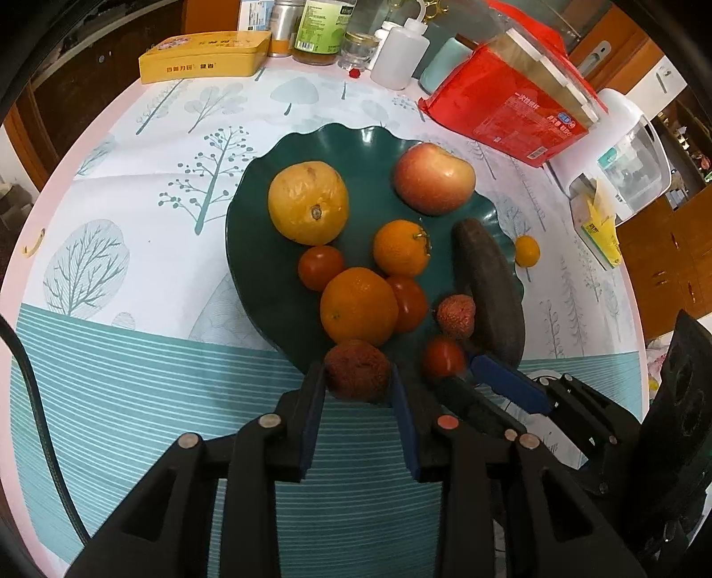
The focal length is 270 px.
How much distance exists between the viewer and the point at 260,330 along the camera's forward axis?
140mm

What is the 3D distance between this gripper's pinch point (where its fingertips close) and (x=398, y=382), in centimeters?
3.2

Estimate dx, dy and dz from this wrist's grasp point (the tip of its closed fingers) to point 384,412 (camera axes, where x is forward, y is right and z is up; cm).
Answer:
(3.9, 2.0, -3.8)

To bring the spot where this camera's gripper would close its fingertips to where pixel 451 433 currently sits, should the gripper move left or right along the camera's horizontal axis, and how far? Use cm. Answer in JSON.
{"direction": "right", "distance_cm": 2.9}

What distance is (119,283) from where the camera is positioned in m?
0.139

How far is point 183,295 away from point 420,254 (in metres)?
0.157

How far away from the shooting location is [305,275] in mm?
161

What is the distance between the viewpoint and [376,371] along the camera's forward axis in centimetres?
11.9

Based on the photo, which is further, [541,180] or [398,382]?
[541,180]

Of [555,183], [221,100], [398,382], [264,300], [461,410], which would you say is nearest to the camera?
[398,382]

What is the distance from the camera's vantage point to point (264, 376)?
15.5 cm

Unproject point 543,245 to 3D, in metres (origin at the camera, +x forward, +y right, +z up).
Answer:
(0.307, 0.260, 0.077)

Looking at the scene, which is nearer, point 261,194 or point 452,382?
point 452,382

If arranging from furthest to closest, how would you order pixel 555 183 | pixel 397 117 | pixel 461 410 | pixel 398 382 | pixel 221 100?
pixel 555 183 > pixel 397 117 > pixel 221 100 > pixel 461 410 > pixel 398 382

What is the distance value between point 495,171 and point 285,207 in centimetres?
33.5

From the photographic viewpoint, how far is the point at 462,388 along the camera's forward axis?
0.427 ft

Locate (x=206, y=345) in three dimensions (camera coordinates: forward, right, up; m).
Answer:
(0.149, -0.091, -0.027)

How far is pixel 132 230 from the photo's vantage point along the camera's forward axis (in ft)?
0.501

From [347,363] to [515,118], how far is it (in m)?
0.414

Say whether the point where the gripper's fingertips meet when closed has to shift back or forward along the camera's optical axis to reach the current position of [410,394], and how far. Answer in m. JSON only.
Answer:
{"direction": "back", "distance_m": 0.036}

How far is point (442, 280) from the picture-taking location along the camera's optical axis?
0.702ft

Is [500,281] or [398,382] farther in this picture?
[500,281]

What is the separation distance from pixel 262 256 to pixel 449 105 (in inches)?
13.12

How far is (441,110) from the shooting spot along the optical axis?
0.305m

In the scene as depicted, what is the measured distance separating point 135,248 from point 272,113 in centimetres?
19.8

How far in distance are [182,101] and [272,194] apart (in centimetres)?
23.9

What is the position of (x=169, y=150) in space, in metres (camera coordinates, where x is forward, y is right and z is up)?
(0.184, -0.173, 0.141)
